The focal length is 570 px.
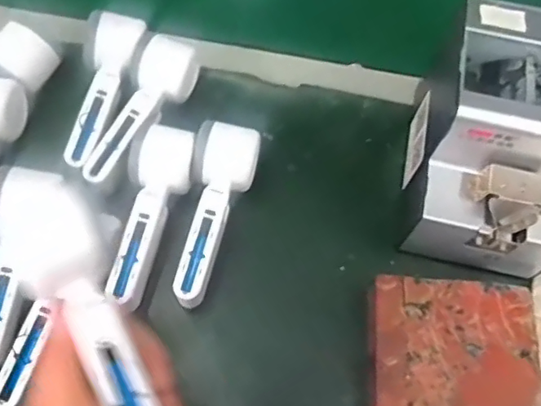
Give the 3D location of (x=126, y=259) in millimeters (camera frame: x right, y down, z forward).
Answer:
(-118, 46, 461)

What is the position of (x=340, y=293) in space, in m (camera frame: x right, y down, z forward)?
(0.061, 0.080, 0.505)

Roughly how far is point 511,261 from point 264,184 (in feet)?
0.741

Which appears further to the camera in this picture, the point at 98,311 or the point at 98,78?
the point at 98,78

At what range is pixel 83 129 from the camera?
0.508m

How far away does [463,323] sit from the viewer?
18.01 inches

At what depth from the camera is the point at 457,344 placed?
0.449 m

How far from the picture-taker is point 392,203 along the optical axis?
0.531m

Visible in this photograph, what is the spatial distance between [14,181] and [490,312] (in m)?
0.404

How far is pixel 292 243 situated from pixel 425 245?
0.117 metres

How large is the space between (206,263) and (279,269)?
7.9cm

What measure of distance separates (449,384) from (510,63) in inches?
10.51

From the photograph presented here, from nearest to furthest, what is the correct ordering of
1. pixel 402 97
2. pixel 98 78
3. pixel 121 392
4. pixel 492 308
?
pixel 121 392 → pixel 492 308 → pixel 98 78 → pixel 402 97

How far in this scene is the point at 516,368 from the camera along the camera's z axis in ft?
1.448

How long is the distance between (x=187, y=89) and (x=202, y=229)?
6.06 inches

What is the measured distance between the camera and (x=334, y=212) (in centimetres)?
53.6

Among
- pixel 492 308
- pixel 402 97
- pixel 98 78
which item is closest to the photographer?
pixel 492 308

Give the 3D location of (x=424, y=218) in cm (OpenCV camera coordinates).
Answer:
(12.2, 1.2, 45.5)

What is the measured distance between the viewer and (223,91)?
0.567 metres

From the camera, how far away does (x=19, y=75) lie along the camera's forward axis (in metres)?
0.531

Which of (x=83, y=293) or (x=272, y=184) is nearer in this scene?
(x=83, y=293)

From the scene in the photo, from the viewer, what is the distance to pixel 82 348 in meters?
0.318

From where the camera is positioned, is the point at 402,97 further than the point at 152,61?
Yes
